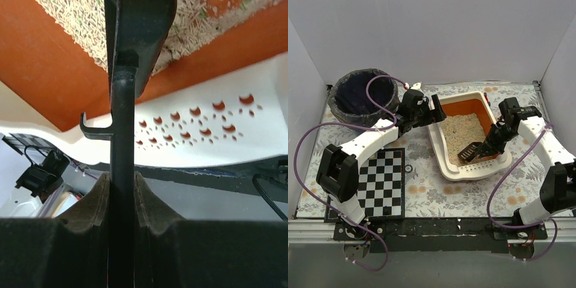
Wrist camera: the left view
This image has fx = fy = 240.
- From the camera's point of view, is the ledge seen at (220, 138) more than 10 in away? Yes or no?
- no
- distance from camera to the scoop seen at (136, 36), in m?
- That's 0.104 m.
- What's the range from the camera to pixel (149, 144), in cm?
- It's roughly 20.1 cm from the lens.
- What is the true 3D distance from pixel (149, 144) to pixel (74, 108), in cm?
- Somewhere around 11.7 cm.
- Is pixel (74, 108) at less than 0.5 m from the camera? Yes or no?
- yes
